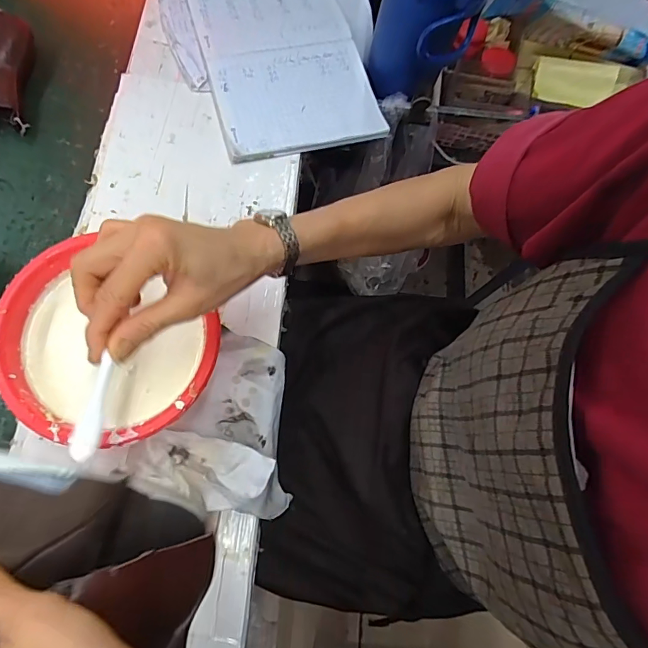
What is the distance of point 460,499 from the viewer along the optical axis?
0.337m

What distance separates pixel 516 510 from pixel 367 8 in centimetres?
65.9

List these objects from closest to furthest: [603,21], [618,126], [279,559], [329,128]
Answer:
[618,126] → [279,559] → [329,128] → [603,21]

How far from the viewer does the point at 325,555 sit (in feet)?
1.523

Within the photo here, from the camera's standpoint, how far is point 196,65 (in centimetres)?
54.8

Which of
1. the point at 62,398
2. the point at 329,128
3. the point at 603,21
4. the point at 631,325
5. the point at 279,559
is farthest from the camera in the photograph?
the point at 603,21

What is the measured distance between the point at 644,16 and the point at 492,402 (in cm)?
71.7

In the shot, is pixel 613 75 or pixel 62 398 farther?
pixel 613 75

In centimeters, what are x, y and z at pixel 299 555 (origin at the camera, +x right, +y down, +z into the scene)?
(-3.0, 24.9, 47.4)

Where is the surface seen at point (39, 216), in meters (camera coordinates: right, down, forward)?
(-0.345, -0.130, 0.488)

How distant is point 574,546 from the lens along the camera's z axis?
20.9cm

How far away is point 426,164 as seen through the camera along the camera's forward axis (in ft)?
2.248

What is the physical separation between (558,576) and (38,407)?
376mm

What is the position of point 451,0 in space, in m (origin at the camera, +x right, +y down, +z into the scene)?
(0.131, -0.345, 0.485)

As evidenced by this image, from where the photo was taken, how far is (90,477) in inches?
9.81

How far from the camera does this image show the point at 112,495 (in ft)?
0.844

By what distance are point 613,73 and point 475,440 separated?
65.1 cm

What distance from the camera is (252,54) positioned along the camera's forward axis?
0.561m

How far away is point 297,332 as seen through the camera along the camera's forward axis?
0.520m

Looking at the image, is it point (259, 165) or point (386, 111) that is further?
point (386, 111)

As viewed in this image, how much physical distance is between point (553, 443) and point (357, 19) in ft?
2.037

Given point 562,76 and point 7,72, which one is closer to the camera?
point 7,72
